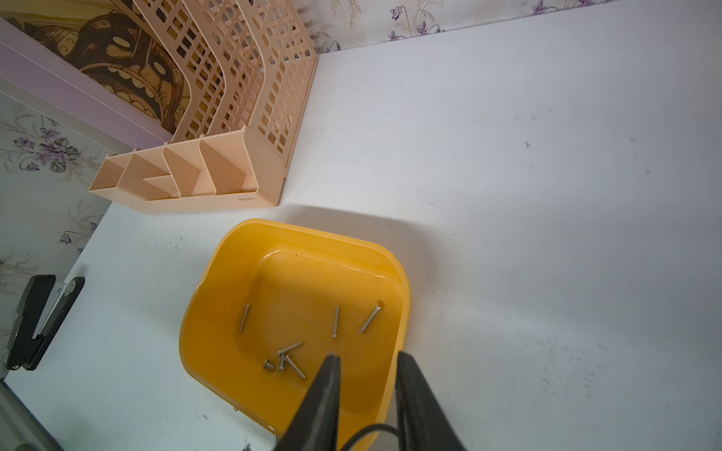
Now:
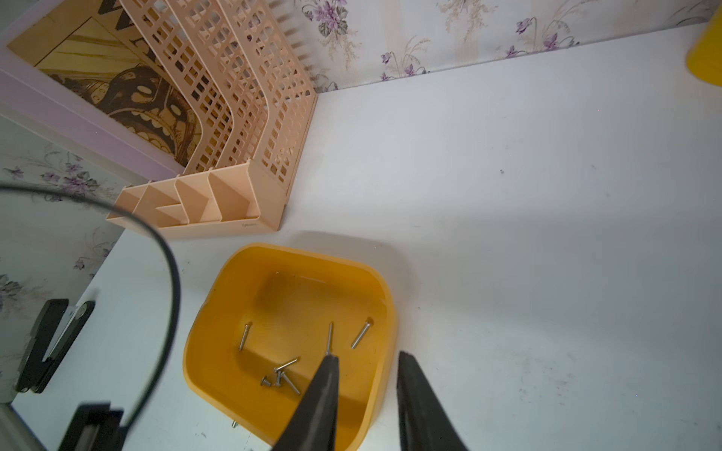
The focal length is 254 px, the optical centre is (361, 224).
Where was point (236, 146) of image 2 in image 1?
[229, 111]
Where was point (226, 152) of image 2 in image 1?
[218, 118]
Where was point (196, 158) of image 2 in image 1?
[184, 124]
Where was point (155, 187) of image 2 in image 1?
[140, 156]
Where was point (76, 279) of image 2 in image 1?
[63, 254]
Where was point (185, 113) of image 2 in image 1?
[171, 73]
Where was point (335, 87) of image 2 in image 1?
[338, 47]
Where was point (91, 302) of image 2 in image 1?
[81, 278]
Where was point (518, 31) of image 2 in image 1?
out of view
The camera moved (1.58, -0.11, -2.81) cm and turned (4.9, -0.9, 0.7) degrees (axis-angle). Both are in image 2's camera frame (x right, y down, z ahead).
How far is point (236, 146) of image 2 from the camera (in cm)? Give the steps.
Match in image 1: (229, 111)
Lens distortion: small, but non-square pixels can throw off triangulation
Depth by eye ~ 45.3 cm
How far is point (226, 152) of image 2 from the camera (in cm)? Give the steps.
Match in image 1: (218, 118)
Lens distortion: small
Corrected for the turn = (218, 118) rotated by (-4.9, 0.9, -0.7) degrees = (226, 145)
Disparity in y = 145 - 152 = -7 px, too small to triangulate
Depth by eye ~ 43.2 cm
